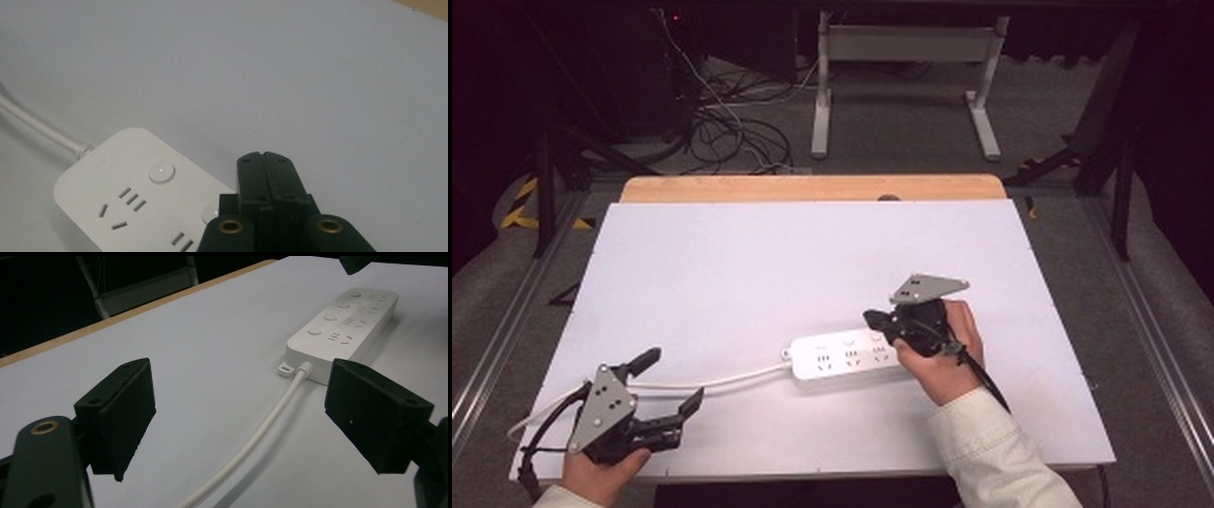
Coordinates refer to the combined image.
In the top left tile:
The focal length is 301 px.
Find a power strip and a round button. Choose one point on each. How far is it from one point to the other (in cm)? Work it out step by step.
Power strip: at (124, 200), depth ≈ 16.3 cm
Round button: at (161, 172), depth ≈ 17.1 cm
Difference across the image ≈ 2.4 cm
Depth difference = 17.1 - 16.3 = 0.8 cm
Total distance = √(difference across the image² + depth difference²) = √(2.4² + 0.8²) = 2.5 cm
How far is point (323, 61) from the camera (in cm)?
27.9
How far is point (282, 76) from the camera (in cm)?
26.8
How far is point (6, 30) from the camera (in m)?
0.319
